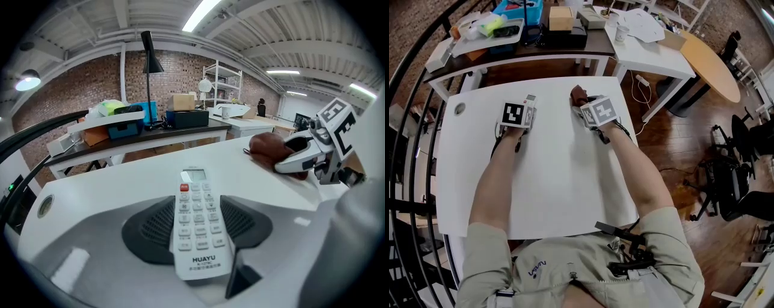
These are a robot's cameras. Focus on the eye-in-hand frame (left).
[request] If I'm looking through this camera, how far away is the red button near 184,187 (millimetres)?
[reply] About 103 mm.
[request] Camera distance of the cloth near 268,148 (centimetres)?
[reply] About 16.4 cm.
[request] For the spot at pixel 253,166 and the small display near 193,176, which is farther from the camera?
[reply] The spot at pixel 253,166.
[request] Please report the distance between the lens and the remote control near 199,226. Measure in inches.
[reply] About 2.8 in.
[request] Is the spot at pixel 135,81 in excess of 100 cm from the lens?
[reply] Yes.
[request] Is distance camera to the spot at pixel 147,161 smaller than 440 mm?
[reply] Yes.
